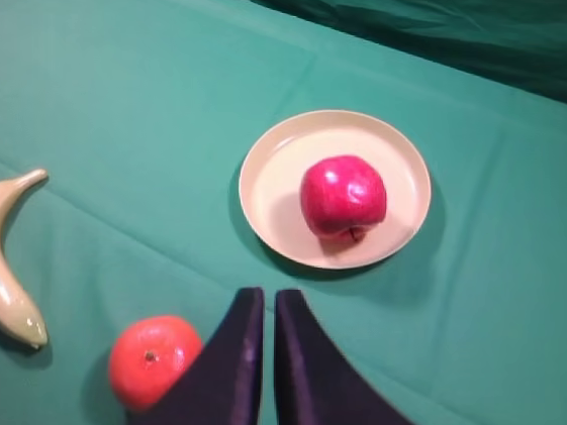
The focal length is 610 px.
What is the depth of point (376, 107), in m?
0.571
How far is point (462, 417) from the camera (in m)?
0.431
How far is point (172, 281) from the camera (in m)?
0.493
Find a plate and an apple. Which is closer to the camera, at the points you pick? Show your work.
Plate: at (307, 137), depth: about 55.1 cm
Apple: at (343, 195), depth: about 44.1 cm
Comparison: 44.1 < 55.1
Closer to the camera: apple
